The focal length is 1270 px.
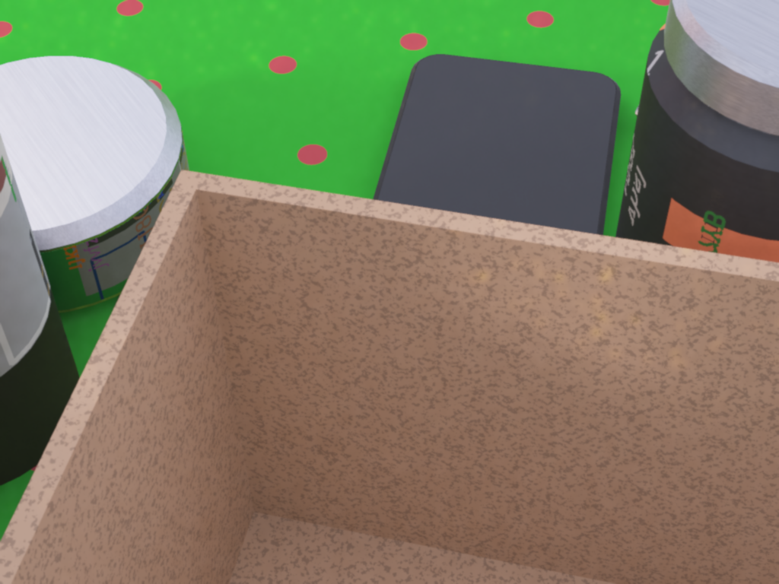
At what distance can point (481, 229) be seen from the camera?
0.23m

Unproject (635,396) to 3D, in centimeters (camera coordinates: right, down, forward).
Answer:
(5.0, 2.1, 25.6)

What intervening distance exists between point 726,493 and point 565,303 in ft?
0.22

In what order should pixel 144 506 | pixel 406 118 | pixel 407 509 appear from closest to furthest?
pixel 144 506 → pixel 407 509 → pixel 406 118

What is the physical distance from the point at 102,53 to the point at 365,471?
225 mm

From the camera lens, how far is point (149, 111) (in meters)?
0.38

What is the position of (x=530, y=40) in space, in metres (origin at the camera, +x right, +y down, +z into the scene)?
(0.051, -0.091, 0.458)

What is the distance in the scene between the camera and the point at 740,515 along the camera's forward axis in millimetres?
279

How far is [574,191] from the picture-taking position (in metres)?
0.40

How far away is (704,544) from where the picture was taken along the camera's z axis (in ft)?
0.95

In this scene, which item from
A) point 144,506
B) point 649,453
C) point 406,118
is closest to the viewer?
point 144,506

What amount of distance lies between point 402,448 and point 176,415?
0.06 m

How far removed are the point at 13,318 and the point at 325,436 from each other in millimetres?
82

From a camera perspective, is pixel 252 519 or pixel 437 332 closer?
pixel 437 332

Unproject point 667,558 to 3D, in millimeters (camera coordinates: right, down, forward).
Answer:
(66, 63, 299)

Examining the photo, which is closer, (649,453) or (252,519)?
(649,453)

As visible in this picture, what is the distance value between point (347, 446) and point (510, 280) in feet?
0.25

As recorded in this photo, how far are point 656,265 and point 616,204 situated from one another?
18.0cm

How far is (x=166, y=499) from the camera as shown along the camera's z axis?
0.25 meters

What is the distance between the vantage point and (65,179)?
364mm

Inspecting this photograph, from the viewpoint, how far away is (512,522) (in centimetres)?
30.3

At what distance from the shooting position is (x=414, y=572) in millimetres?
316
